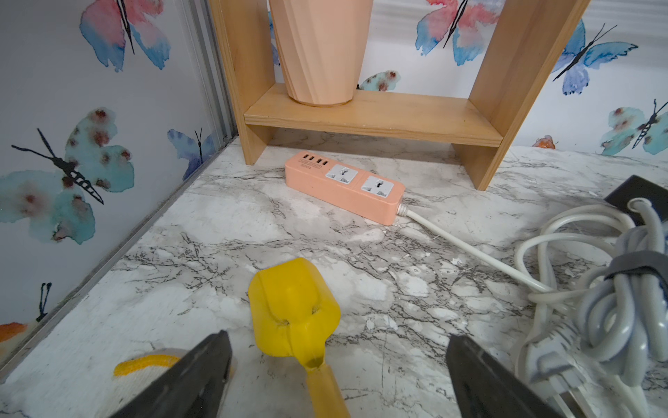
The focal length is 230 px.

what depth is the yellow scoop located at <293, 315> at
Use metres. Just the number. 0.17
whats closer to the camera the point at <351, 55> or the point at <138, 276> point at <138, 276>
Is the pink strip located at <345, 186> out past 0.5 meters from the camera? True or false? False.
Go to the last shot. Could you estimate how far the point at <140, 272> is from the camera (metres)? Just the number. 0.22
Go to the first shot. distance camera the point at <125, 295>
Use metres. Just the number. 0.21
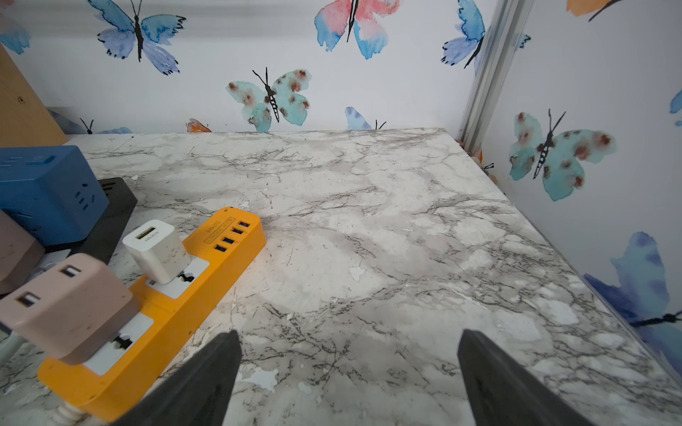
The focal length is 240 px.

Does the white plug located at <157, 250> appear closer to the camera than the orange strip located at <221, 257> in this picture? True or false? True.
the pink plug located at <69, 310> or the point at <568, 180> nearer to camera pink plug located at <69, 310>
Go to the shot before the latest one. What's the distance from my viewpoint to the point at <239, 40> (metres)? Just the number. 0.29
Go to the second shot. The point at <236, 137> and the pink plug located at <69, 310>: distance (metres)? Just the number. 0.36
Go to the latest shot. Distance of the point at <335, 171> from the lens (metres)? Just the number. 0.36
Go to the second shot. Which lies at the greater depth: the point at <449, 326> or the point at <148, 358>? point at <449, 326>
